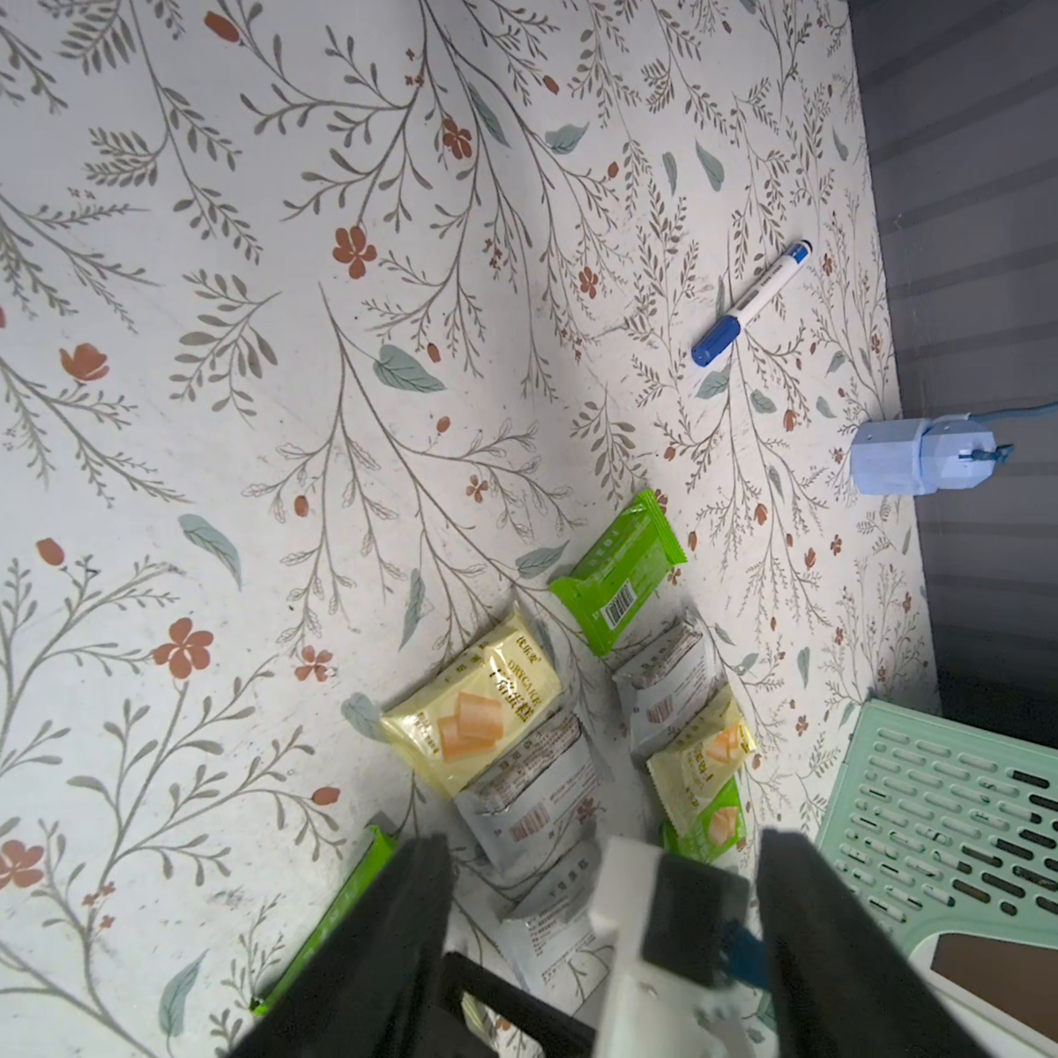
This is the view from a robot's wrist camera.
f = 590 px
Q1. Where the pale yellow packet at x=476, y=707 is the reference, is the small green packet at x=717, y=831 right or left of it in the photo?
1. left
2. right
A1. 2. right

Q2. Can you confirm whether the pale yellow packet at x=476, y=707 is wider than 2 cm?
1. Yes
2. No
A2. 1. Yes

